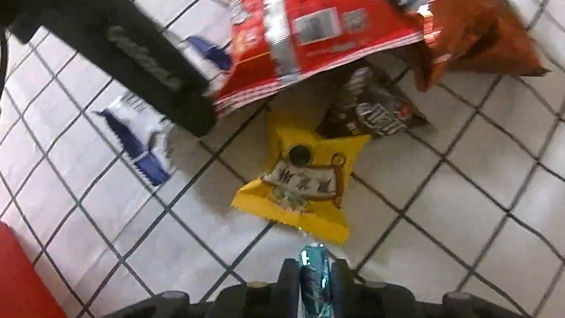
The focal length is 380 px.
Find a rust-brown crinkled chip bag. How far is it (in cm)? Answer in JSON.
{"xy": [473, 30], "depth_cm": 16.8}
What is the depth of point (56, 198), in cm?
19.3
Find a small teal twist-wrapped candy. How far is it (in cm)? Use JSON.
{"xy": [315, 266], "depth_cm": 12.6}
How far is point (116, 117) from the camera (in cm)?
18.0
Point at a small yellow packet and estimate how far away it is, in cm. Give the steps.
Position in the image: (301, 188)
Endpoints: (288, 224), (311, 127)
Span in the image = sqrt((311 - 288)^2 + (224 - 127)^2) = 100 px
Real span: about 4.6 cm
Depth = focal length * real span / span in the image = 380 * 4.6 / 100 = 17.5 cm
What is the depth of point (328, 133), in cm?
18.2
